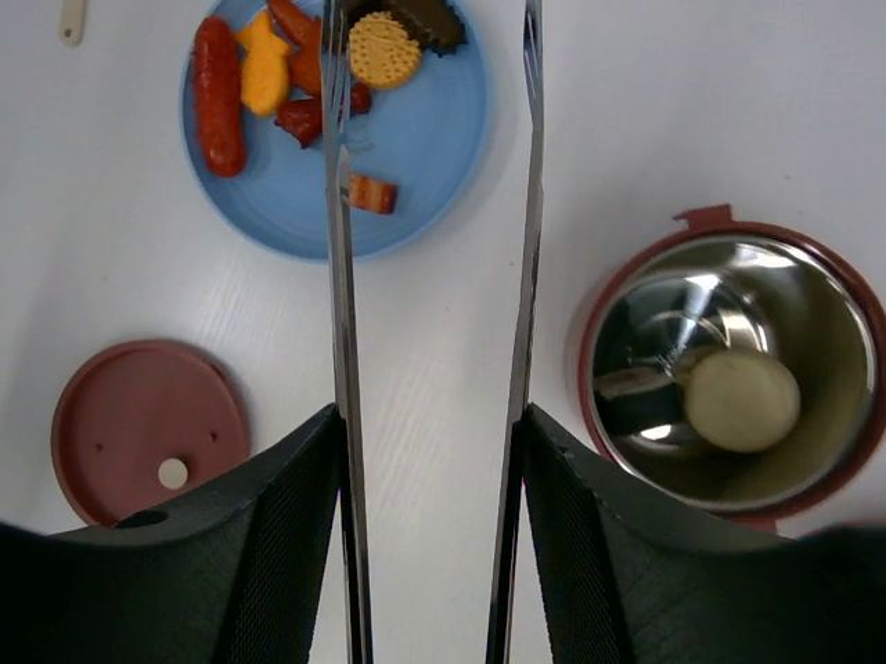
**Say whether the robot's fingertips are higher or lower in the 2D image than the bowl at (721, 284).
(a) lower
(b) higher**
a

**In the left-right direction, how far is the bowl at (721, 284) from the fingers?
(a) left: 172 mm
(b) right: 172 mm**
b

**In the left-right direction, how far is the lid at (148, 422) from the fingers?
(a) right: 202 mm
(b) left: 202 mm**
b

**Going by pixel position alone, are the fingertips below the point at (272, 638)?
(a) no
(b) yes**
a

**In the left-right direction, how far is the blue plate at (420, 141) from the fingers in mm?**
Left: 10 mm.

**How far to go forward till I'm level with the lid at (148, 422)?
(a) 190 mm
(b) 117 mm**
b

